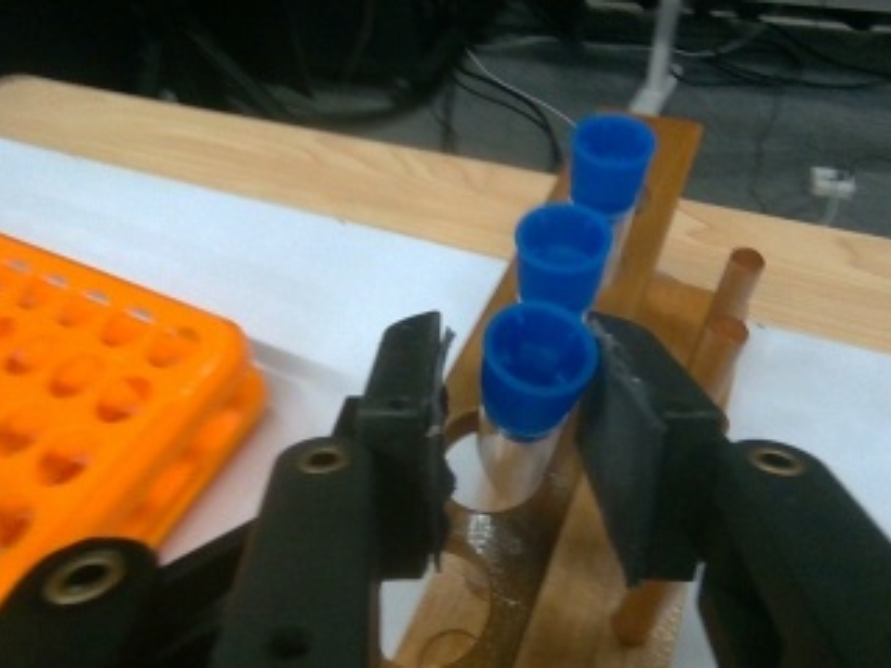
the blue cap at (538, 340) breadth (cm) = 1.4
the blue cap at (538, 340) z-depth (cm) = 7.8
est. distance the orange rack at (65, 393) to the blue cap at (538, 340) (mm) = 177
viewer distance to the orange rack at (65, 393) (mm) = 192
